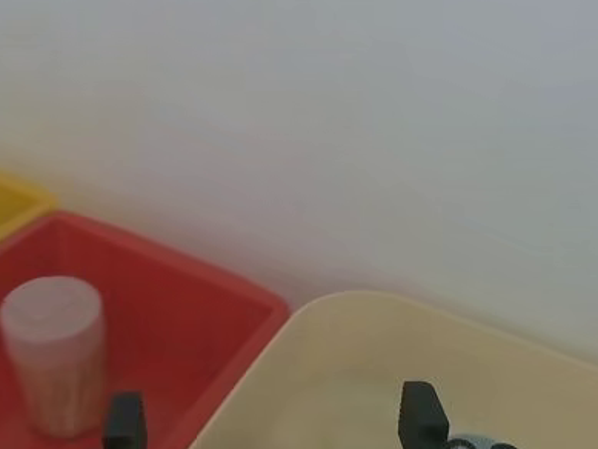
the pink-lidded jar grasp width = 4.5cm.
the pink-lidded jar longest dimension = 8.9cm.
